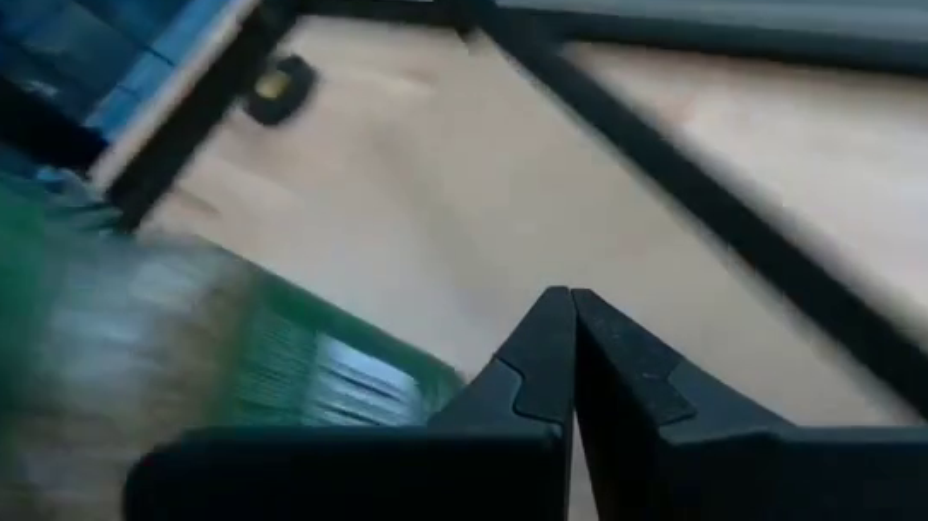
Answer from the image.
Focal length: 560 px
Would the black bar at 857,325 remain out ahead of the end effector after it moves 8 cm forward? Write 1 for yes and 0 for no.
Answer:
1
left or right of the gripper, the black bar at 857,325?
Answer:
Right
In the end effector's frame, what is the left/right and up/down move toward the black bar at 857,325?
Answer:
Right 13.5 cm / down 7.2 cm
